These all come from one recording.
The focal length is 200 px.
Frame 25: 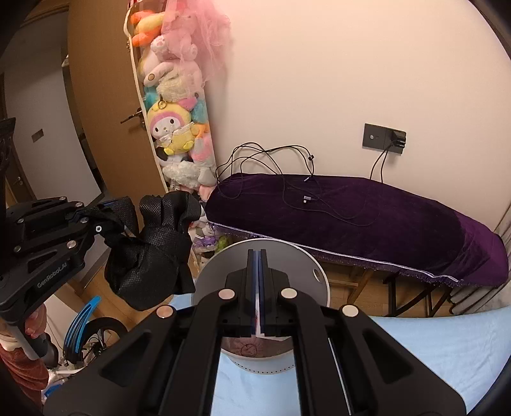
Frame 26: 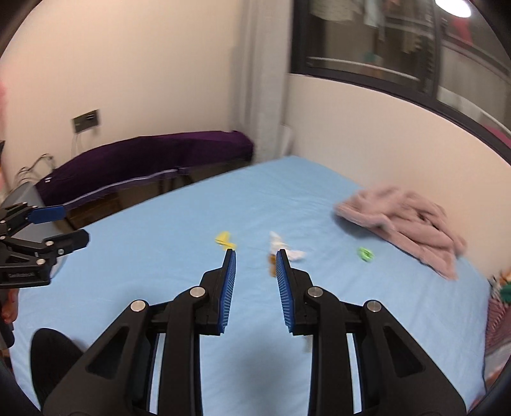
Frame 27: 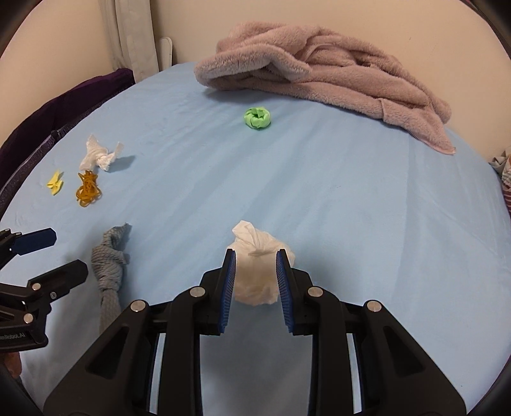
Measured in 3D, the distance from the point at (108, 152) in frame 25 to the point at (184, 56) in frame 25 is 92.8 centimeters.
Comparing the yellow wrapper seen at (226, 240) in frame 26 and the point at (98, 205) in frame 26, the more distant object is the point at (98, 205) in frame 26.
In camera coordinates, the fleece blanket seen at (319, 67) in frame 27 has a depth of 32.9 centimeters.
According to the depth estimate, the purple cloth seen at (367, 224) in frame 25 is 54.2 centimeters from the camera.
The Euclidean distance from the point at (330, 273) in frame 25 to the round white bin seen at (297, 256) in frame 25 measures 80.9 centimeters.
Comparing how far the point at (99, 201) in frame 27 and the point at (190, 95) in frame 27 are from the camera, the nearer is the point at (99, 201) in frame 27.
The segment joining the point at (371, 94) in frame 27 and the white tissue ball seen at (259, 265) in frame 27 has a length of 41.3 centimeters.
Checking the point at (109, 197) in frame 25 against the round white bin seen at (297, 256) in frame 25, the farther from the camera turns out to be the point at (109, 197) in frame 25.
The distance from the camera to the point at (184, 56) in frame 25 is 48.0 centimeters.
